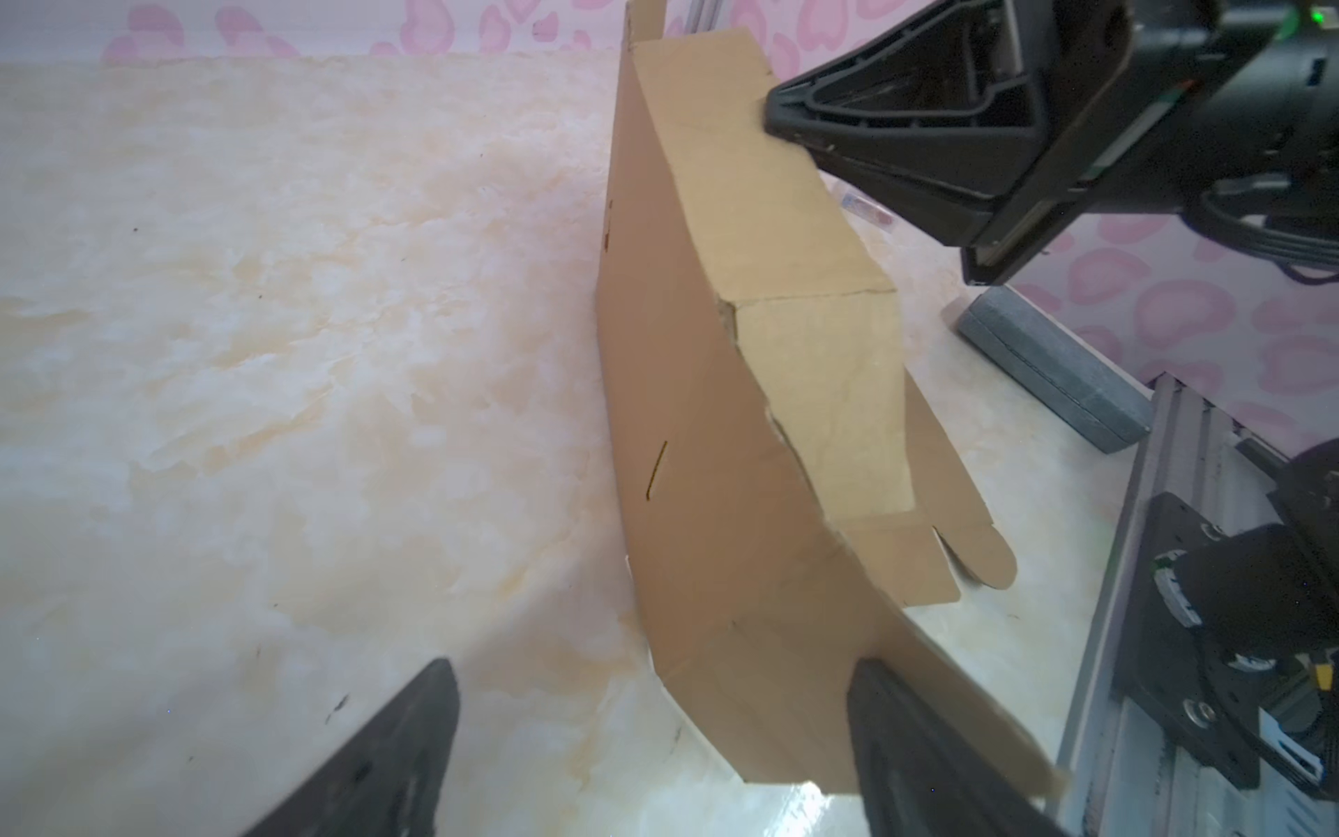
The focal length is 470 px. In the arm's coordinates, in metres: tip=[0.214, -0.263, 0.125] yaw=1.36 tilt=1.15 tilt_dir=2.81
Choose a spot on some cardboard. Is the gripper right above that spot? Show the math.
Cardboard: pixel (769, 411)
Going straight down, the gripper lands at: (568, 752)
Error right in the picture ~ 0.019 m
Error up in the picture ~ 0.044 m
Picture right, in the arm's axes = (cos(yaw), sin(yaw)) = (cos(1.36), sin(1.36)) = (0.209, 0.978)
Picture up, in the arm's axes = (-sin(yaw), cos(yaw)) = (-0.978, 0.209)
Move = error right * picture right + error up * picture up = 0.019 * (0.209, 0.978) + 0.044 * (-0.978, 0.209) = (-0.039, 0.028) m
Target = tip + move = (0.214, -0.263) + (-0.039, 0.028) = (0.175, -0.235) m
Distance to move = sqrt((-0.039)**2 + 0.028**2) = 0.048 m
Lined up (within 0.02 m)? 0.048 >= 0.02, so no
